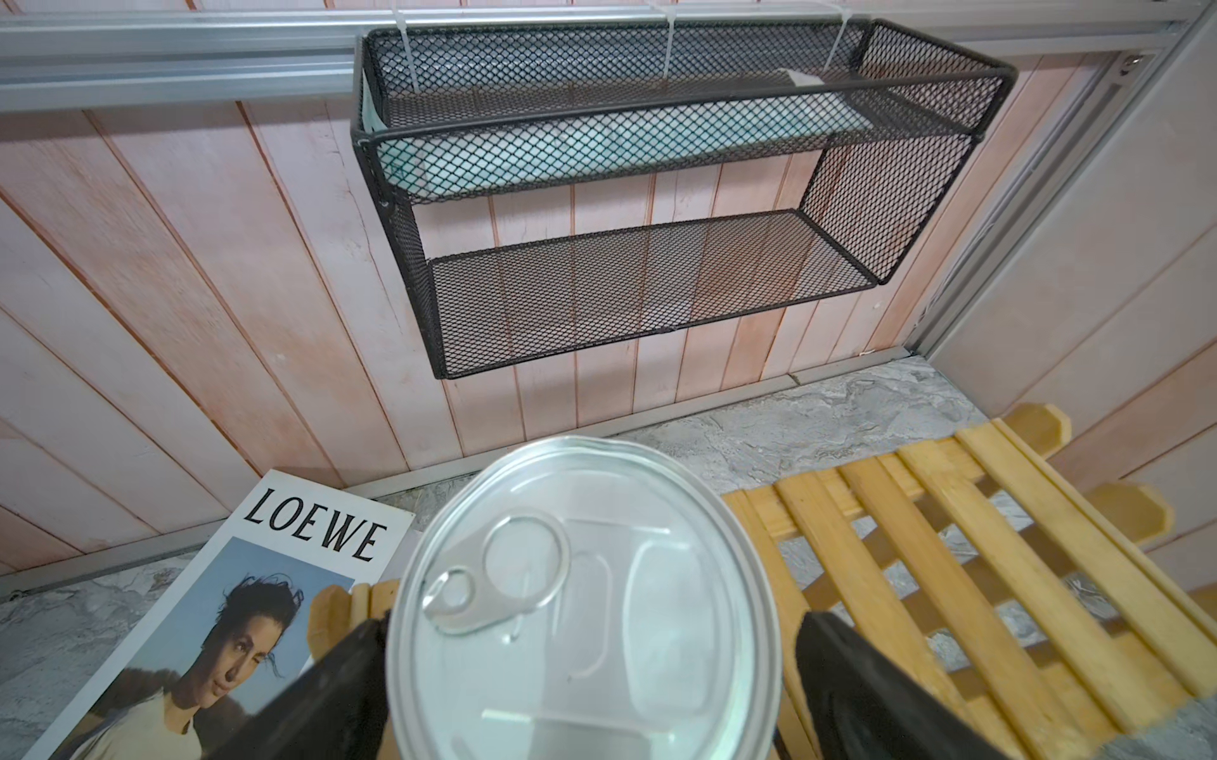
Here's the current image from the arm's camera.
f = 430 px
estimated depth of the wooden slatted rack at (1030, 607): 14.8 cm
